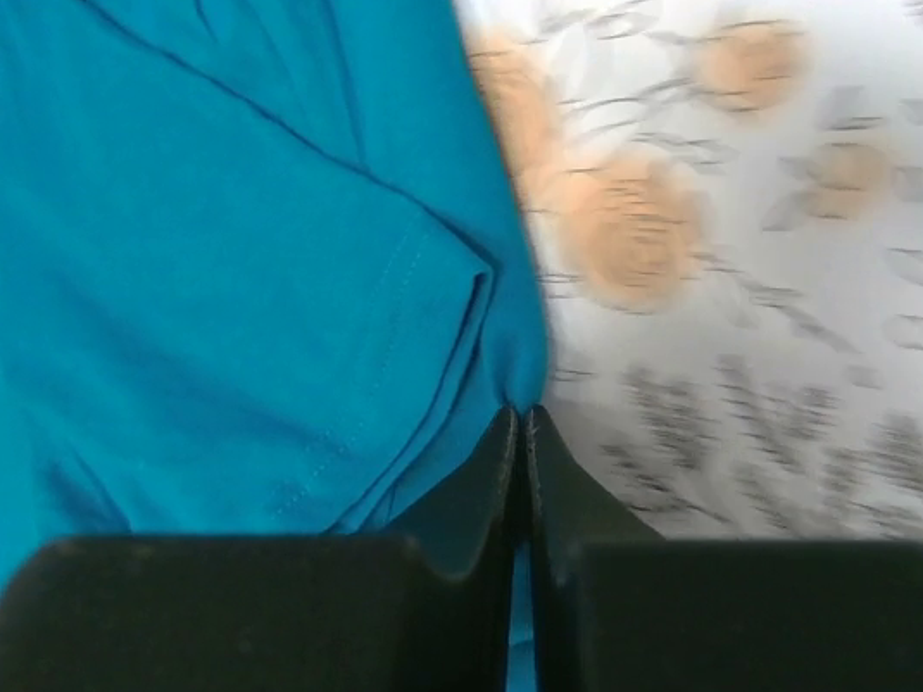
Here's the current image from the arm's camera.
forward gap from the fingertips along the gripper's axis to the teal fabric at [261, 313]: 3.3 cm
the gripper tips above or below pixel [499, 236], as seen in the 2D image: below
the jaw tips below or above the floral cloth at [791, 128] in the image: below
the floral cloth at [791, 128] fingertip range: 8.0 cm
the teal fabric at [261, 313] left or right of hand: left
